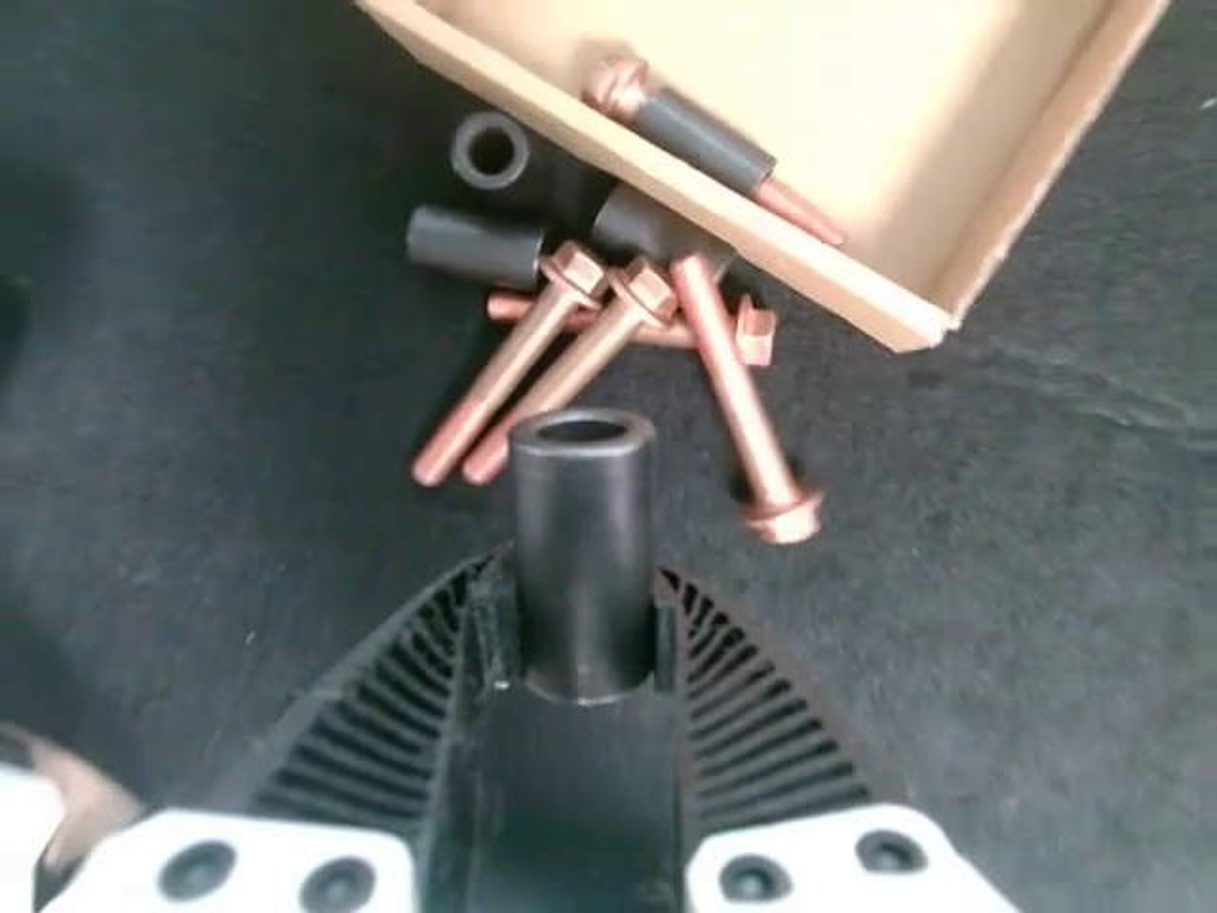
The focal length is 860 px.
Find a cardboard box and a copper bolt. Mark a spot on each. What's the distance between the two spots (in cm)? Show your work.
Cardboard box: at (927, 118), depth ≈ 22.1 cm
Copper bolt: at (577, 276), depth ≈ 21.5 cm
Offset in the image plane ≈ 9.9 cm
Depth offset = 22.1 - 21.5 = 0.6 cm
Straight-line distance = √(offset in the image plane² + depth offset²) = √(9.9² + 0.6²) = 9.9 cm
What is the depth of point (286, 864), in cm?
7.3
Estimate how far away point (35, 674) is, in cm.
25.3
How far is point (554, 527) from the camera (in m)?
0.116
